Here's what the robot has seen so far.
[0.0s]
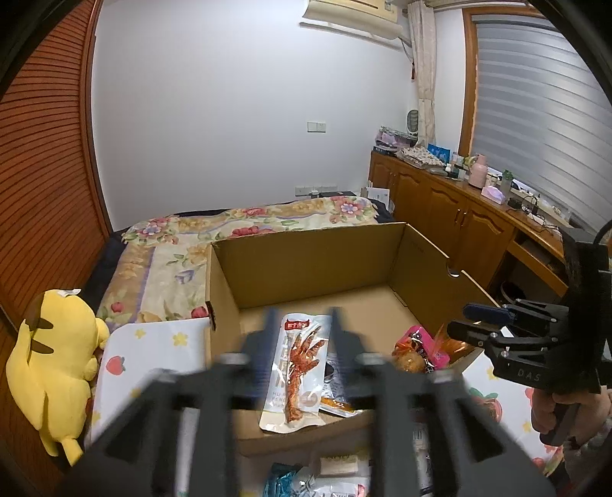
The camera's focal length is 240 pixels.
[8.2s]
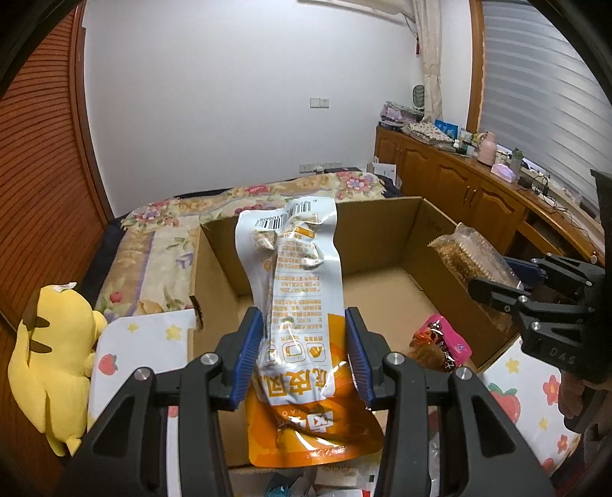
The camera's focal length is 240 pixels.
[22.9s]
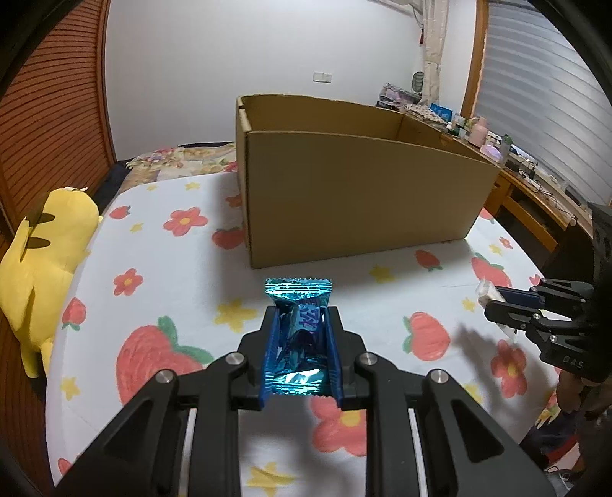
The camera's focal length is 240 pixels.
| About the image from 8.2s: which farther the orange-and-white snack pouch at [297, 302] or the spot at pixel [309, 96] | The spot at pixel [309, 96]. |
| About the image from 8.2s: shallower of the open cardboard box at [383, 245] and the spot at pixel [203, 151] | The open cardboard box at [383, 245]. |
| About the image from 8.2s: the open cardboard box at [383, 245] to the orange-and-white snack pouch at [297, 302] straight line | 0.3m. |
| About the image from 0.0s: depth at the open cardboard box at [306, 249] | 0.3m. |
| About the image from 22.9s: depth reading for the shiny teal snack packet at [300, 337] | 0.1m. |
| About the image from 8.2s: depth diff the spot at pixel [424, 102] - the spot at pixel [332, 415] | 1.5m. |
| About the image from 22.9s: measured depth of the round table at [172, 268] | 0.2m. |
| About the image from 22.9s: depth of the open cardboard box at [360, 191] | 0.2m. |
